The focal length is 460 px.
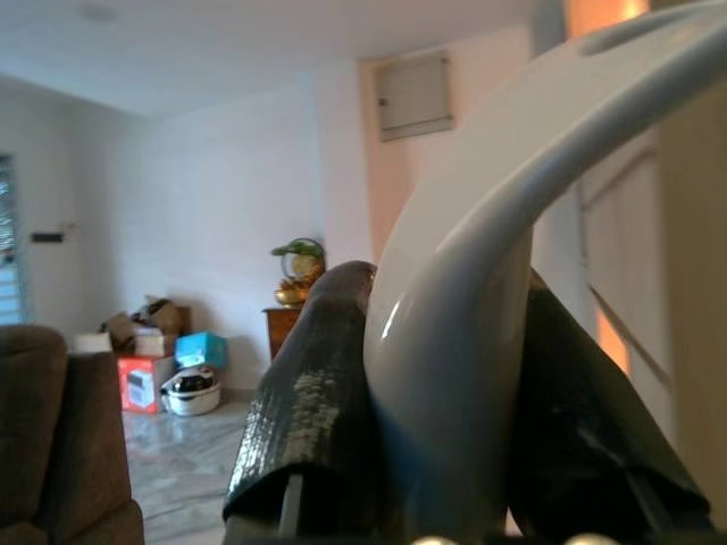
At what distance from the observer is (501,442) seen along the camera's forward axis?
61 millimetres

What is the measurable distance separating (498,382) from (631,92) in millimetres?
41

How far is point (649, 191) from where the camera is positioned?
84.9cm

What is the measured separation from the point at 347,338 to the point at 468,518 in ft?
0.096

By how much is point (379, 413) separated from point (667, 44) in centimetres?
6.0

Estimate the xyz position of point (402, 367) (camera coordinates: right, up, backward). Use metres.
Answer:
(0.005, -0.012, -0.056)

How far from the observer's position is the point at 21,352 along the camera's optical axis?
2.888 ft

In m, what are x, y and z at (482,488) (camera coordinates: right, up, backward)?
(0.016, -0.030, -0.061)

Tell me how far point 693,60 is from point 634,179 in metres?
1.027

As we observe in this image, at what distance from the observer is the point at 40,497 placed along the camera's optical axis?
0.849 meters

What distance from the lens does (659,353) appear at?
0.850m

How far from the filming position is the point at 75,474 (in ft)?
2.955

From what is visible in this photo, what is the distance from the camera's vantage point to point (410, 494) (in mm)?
62

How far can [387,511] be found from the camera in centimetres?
6.3

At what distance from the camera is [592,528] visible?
65 mm

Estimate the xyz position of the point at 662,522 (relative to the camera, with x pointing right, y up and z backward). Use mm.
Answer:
(42, -36, -64)

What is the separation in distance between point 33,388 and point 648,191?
3.965 ft
